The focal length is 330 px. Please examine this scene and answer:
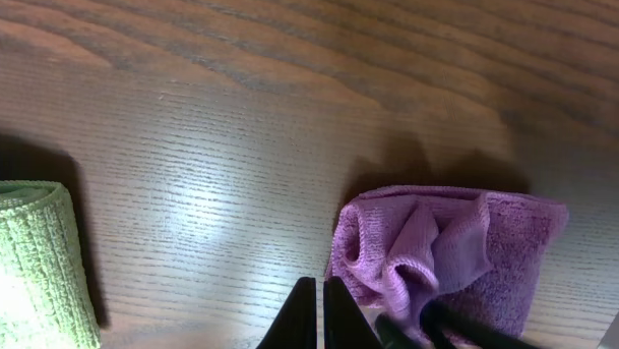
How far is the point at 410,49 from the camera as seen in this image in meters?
0.196

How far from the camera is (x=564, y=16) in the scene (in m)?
0.194

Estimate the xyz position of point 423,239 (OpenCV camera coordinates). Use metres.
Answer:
(0.064, 0.037, 0.185)

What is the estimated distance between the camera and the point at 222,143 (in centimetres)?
20.9

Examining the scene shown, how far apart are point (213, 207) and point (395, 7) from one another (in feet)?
0.548

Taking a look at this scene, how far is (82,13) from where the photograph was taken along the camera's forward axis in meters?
0.181

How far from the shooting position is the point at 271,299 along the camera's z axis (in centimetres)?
25.1

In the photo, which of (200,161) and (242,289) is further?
(242,289)

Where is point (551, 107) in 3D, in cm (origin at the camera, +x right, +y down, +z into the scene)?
(15.9, -4.4, 21.2)

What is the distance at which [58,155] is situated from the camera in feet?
0.674

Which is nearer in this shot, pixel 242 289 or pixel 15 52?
pixel 15 52

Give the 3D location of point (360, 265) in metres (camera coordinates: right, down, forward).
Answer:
(0.030, 0.053, 0.194)

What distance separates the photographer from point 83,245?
227mm

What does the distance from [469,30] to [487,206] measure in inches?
4.15

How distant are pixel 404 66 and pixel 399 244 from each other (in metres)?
0.106

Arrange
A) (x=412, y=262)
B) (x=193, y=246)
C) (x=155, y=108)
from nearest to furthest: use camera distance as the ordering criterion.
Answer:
(x=412, y=262), (x=155, y=108), (x=193, y=246)

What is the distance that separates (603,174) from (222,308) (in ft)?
0.969

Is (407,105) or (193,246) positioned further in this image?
(193,246)

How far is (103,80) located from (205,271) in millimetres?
140

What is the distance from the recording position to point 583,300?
268 millimetres

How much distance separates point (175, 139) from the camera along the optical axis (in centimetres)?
20.6

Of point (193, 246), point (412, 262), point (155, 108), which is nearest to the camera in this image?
point (412, 262)

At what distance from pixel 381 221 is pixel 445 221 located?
43 millimetres
